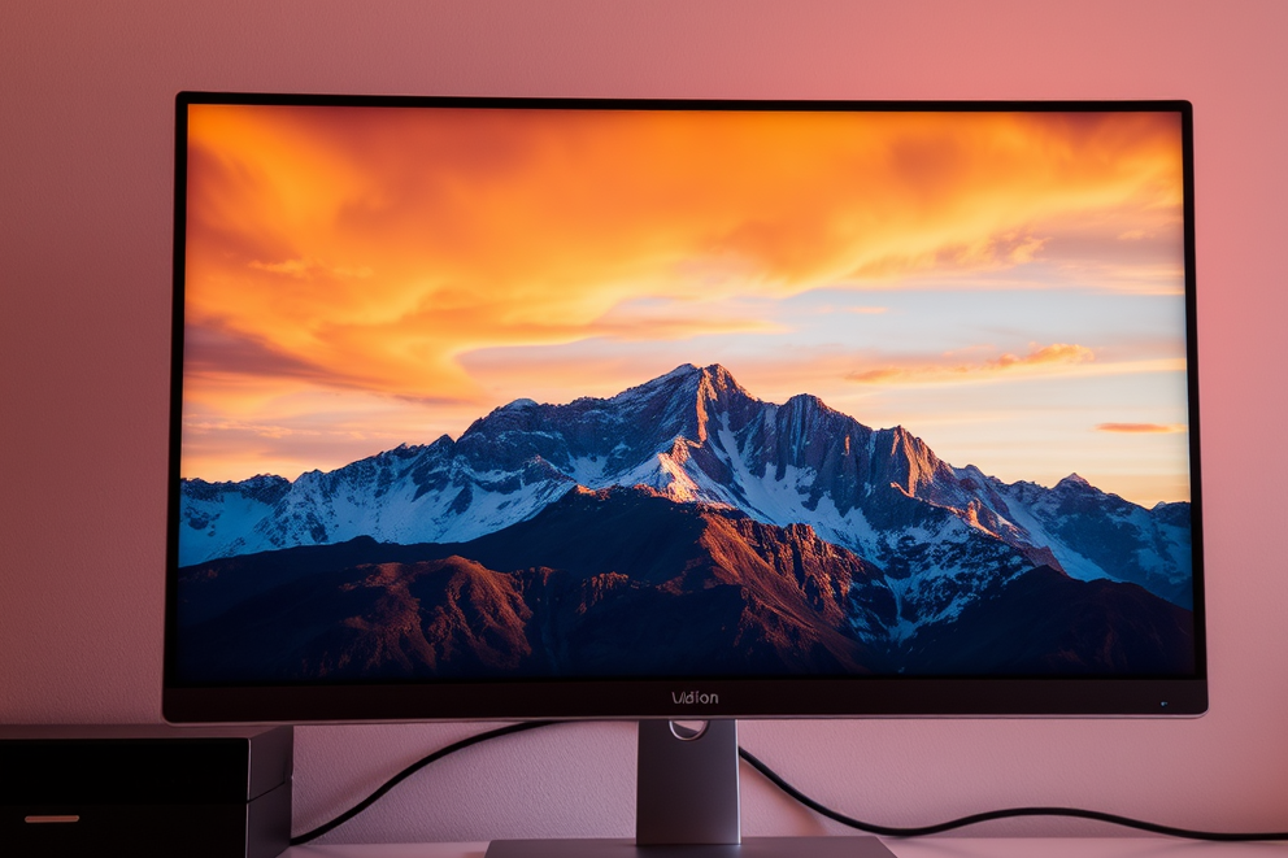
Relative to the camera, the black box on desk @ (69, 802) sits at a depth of 76.0 cm.
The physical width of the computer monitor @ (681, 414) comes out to 60.2 cm.
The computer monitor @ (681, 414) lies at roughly 76.0 cm from the camera.
